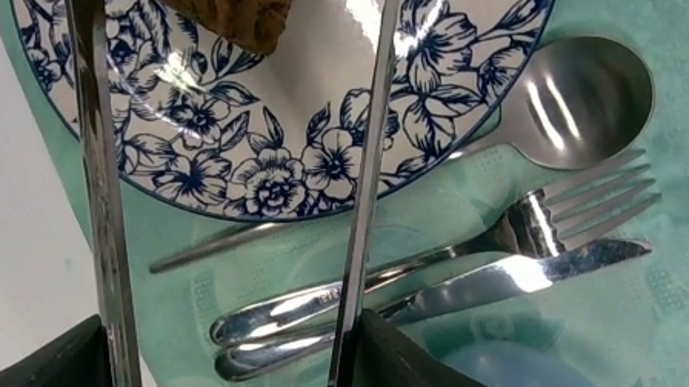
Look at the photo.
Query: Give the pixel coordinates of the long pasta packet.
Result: I can't find the long pasta packet in this picture.
